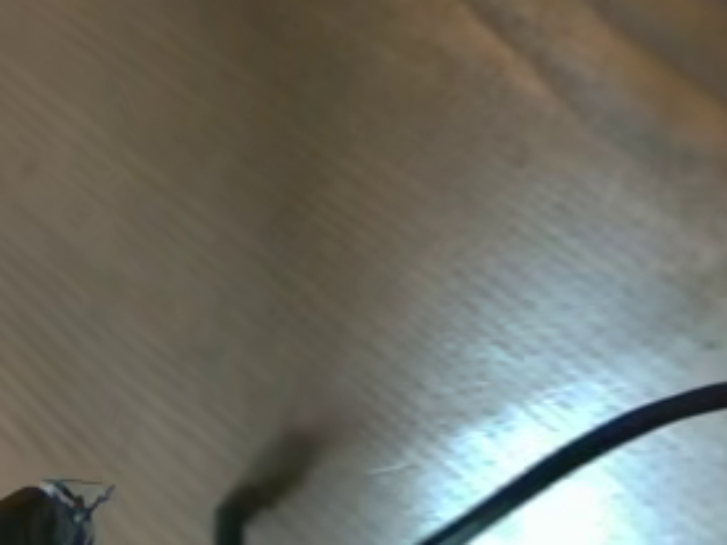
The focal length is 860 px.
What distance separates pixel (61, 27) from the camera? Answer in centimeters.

Roughly 25.3 centimeters

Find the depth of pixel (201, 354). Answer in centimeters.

Roughly 24.8 centimeters

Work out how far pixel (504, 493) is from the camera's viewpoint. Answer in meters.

Roughly 0.211 meters

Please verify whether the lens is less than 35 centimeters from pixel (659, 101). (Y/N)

Y

